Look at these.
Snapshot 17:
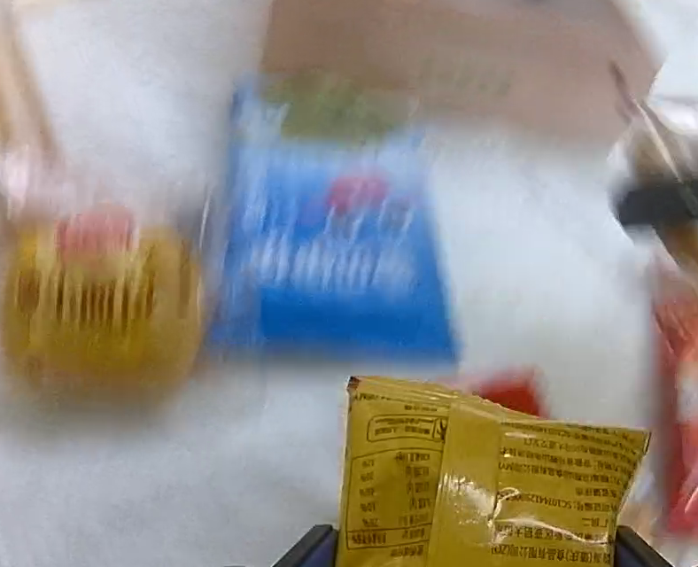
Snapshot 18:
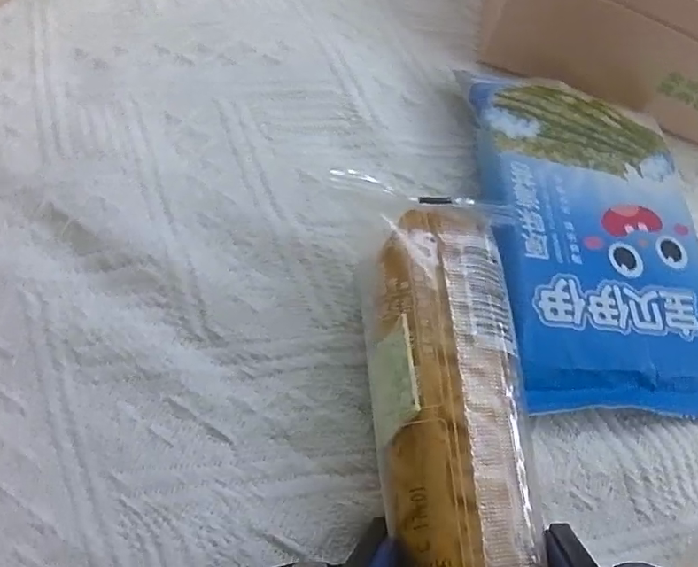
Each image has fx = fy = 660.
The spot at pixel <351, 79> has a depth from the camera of 0.25 meters.
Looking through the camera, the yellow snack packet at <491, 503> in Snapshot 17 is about 0.12 meters away.
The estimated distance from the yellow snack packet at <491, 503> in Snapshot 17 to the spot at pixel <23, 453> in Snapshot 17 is 0.15 meters.
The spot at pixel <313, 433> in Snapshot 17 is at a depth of 0.22 meters.
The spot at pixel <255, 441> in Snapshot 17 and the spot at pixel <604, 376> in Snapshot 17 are 0.15 meters apart.
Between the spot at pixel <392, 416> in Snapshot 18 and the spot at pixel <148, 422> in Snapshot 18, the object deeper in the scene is the spot at pixel <148, 422> in Snapshot 18.
